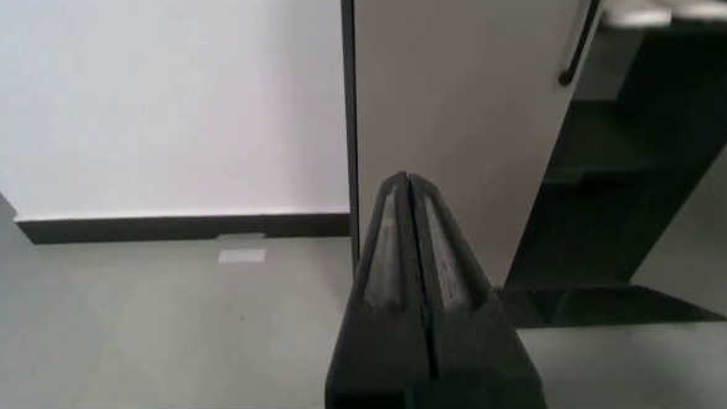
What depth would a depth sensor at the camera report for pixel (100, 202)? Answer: Around 680 mm.
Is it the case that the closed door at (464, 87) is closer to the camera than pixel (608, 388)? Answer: Yes.
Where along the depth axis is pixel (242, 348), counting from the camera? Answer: Around 582 mm.
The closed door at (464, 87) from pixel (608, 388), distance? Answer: Around 479 mm.
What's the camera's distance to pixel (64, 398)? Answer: Around 531 mm.
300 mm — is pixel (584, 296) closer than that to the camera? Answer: No.
